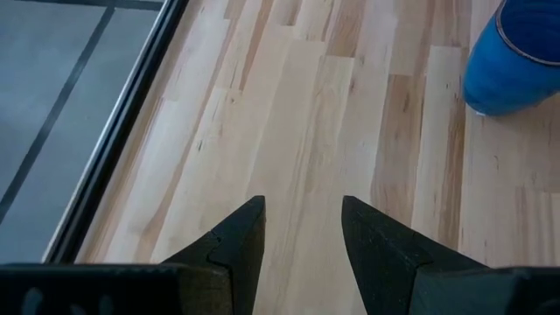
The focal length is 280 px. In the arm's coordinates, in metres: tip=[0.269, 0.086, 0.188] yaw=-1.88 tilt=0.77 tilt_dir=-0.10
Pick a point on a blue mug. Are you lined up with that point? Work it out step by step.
Blue mug: pixel (512, 75)
Spot straight below the gripper: (330, 252)
Error right in the image ≈ 0.165 m
Error up in the image ≈ 0.132 m
Image right, in the arm's axes = (cos(yaw), sin(yaw)) = (cos(-1.88), sin(-1.88)) = (-0.304, -0.953)
Image up, in the arm's axes = (-sin(yaw), cos(yaw)) = (0.953, -0.304)
Move = error right × image right + error up × image up = 0.165 × (-0.304, -0.953) + 0.132 × (0.953, -0.304) = (0.076, -0.197) m
New position = tip + move = (0.269, 0.086) + (0.076, -0.197) = (0.345, -0.111) m
Distance to move = √(0.076² + (-0.197)²) = 0.211 m
Lined up (within 0.02 m)? 0.211 ≥ 0.02, so no
